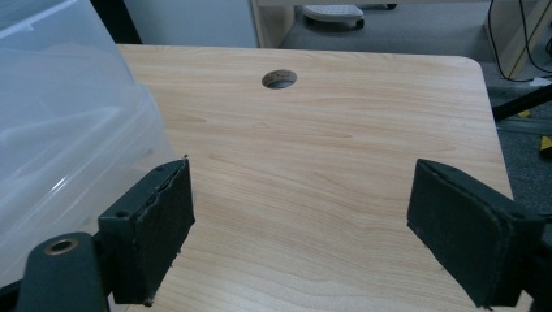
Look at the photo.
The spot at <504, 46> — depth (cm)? 126.9
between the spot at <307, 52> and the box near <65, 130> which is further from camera spot at <307, 52>
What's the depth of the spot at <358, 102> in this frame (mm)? 339
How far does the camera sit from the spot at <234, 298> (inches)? 8.0
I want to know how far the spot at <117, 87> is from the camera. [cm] 17.4
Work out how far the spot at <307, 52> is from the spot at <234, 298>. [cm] 36.2
